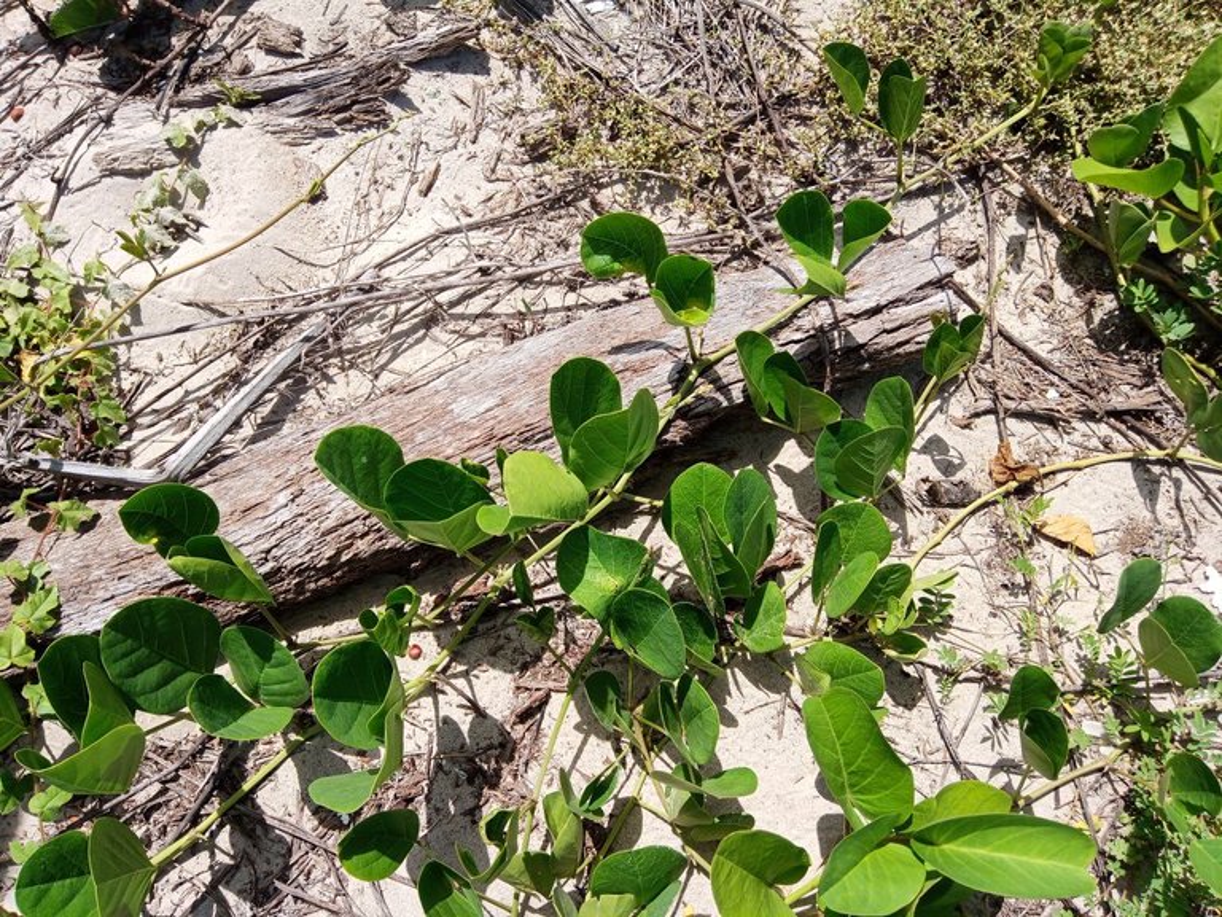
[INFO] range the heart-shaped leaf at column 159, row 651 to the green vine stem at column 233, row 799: 0.099 meters
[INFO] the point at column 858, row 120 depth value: 0.817 meters
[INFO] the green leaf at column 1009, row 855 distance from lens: 0.525 meters
